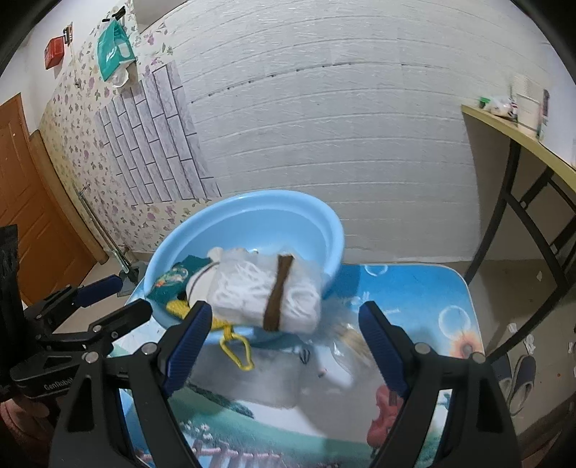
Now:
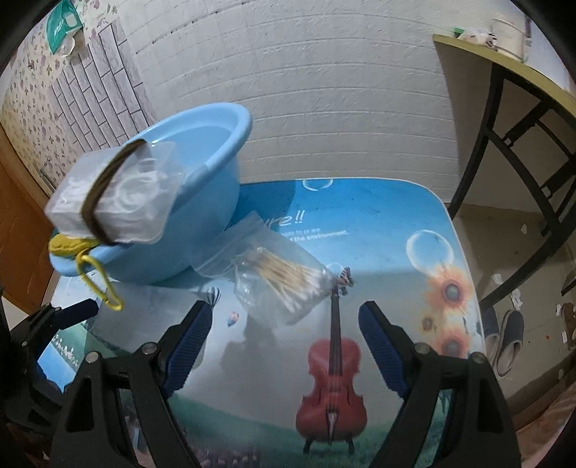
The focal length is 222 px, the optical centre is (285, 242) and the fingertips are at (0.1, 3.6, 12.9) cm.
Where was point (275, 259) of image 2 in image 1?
[355, 331]
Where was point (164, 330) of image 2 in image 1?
[276, 383]
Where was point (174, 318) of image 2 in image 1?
[281, 373]
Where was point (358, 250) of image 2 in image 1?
[407, 323]
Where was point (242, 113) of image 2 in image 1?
[331, 214]
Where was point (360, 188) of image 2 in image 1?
[407, 274]
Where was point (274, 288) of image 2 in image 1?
[356, 352]
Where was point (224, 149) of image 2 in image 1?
[336, 259]
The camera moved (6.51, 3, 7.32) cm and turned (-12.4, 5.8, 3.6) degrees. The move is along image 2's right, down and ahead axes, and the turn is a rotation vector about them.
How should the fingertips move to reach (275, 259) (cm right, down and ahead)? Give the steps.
Match in image 1: (355, 331)
Lens distortion: too large to triangulate
Depth by eye ≈ 16.8 cm
Right of the camera = (x - centre x) * depth / focal length = (275 - 285) * 16.8 / 222 = -0.8 cm
Down from the camera = (y - centre y) * depth / focal length = (259 - 242) * 16.8 / 222 = 1.3 cm
From the fingertips = (right, down, depth) - fingertips = (-0.8, 1.3, 16.8) - (0.1, 3.6, 12.9) = (-0.9, -2.3, 3.9) cm
Between the fingers? no
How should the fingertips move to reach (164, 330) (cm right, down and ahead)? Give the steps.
Match in image 1: (276, 383)
Lens distortion: too large to triangulate
Depth by eye ≈ 13.2 cm
Right of the camera ≈ -8.6 cm
Down from the camera ≈ 6.3 cm
From the fingertips = (right, down, depth) - fingertips = (-8.6, 6.3, 13.2) - (0.1, 3.6, 12.9) = (-8.7, 2.7, 0.3) cm
Between the fingers? no
